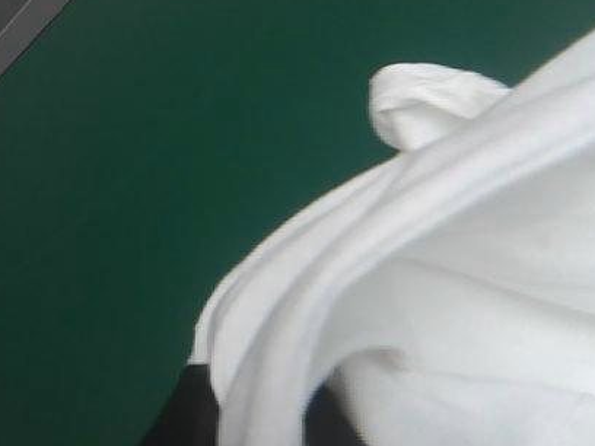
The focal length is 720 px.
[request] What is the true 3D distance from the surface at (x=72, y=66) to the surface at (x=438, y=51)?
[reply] 26.6 cm
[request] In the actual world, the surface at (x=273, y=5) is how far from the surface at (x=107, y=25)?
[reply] ~14.0 cm
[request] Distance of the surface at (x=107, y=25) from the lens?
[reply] I'd say 48.8 cm.
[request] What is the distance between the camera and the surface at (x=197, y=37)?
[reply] Approximately 43.3 cm.
